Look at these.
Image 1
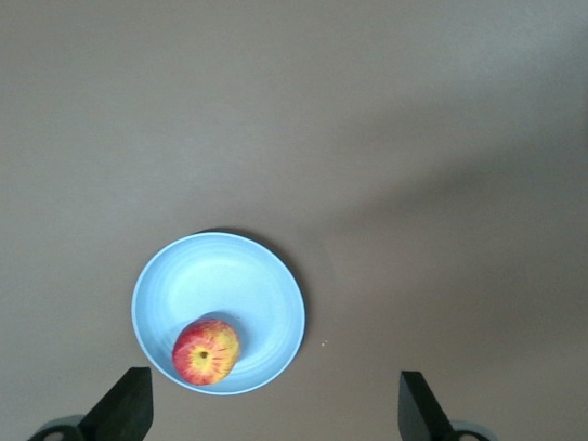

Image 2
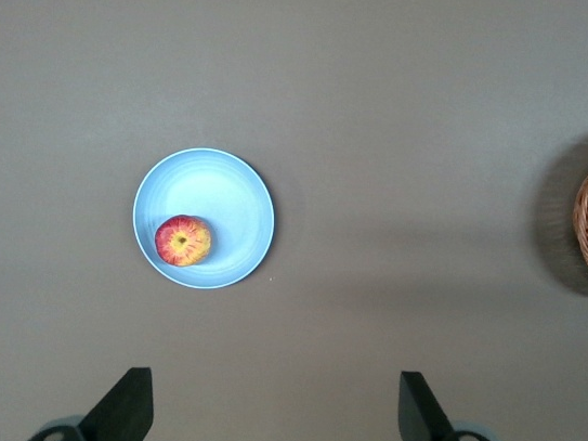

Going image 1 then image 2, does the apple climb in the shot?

Yes.

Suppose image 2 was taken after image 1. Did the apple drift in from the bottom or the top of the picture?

The bottom.

